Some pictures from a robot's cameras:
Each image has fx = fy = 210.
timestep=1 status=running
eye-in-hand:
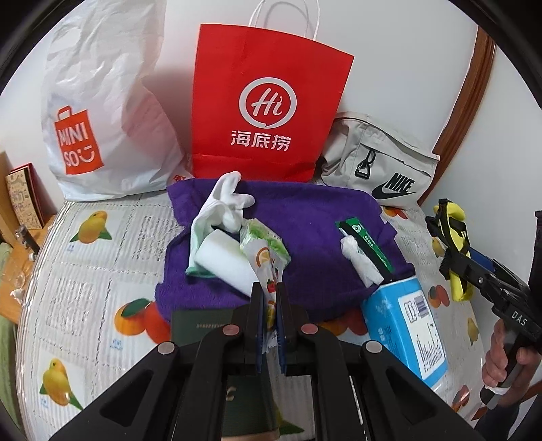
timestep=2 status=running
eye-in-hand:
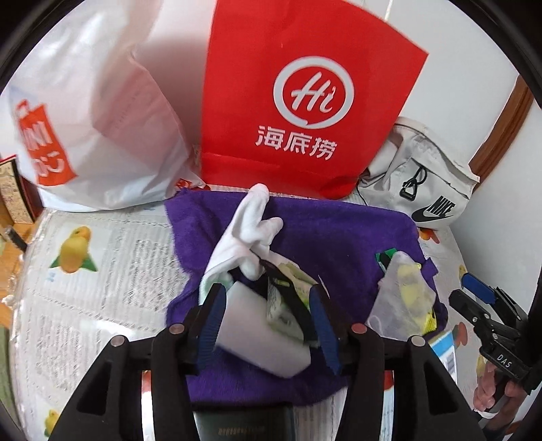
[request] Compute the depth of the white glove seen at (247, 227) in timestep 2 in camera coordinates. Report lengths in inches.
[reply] Approx. 7.3 inches.
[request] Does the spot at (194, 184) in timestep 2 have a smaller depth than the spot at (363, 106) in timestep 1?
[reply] Yes.
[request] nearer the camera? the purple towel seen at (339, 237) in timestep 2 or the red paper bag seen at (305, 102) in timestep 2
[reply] The red paper bag.
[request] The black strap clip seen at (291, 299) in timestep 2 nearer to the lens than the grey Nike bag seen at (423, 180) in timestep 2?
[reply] Yes.
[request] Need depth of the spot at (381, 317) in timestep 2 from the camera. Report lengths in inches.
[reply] Approx. 7.4 inches.
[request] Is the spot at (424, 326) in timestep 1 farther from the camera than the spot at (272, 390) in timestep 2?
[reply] Yes.
